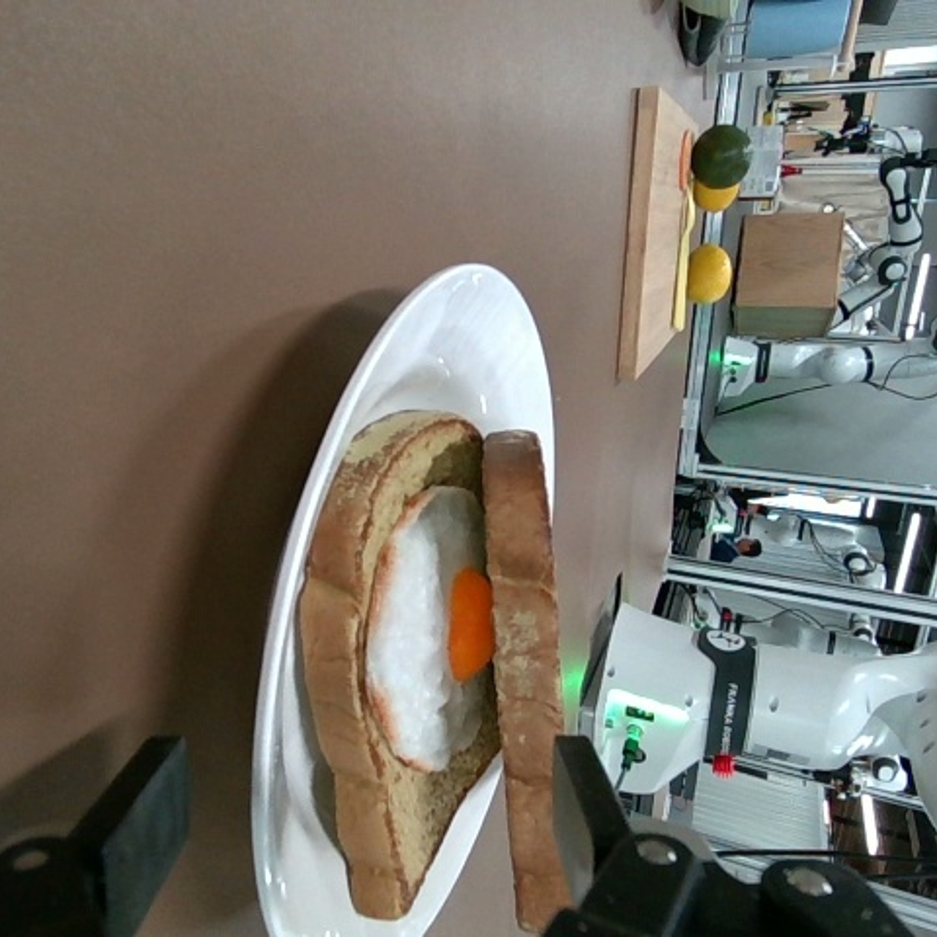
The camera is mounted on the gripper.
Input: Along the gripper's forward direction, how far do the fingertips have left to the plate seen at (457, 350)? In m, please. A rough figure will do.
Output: about 0.09 m
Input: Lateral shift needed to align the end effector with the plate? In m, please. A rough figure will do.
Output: right 0.02 m
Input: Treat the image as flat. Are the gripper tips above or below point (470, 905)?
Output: above
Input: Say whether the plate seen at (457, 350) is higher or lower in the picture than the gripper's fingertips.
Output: higher
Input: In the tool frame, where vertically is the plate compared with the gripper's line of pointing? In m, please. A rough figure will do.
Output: up 0.10 m
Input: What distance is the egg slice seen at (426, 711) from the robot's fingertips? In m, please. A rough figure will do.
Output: about 0.06 m
